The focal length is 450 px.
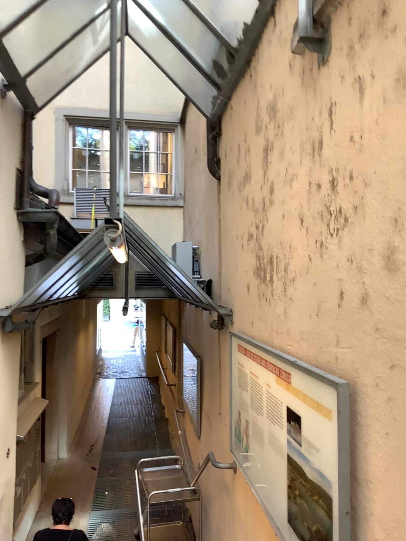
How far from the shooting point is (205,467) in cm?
450

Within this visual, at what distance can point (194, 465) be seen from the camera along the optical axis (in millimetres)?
4695

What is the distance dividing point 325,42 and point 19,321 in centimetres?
318

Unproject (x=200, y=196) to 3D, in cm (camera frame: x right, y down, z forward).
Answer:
(-3, -78, 486)

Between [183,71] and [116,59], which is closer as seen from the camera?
[116,59]

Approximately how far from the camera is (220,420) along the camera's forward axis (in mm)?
4105

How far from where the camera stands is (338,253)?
1.69m

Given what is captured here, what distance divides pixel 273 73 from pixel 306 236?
1027mm

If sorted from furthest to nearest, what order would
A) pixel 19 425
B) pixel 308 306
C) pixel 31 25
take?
pixel 19 425 → pixel 31 25 → pixel 308 306

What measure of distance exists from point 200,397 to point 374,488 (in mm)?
3561

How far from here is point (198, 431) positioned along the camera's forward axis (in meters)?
4.86

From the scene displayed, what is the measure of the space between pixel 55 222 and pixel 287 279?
2546 mm

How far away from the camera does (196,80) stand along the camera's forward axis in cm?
364

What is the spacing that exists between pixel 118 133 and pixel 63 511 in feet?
10.7

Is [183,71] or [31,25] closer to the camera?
[31,25]

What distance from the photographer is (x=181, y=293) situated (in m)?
3.82

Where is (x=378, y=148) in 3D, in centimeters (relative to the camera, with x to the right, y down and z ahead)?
(55, -38, 141)

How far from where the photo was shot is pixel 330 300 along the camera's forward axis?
176cm

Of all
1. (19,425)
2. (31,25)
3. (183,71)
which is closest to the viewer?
(31,25)

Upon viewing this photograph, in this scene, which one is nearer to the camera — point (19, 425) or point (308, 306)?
point (308, 306)

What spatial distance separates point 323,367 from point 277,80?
1.51 meters

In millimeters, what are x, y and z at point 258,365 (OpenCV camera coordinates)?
(307, 548, 2561)

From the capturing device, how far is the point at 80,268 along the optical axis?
179 inches
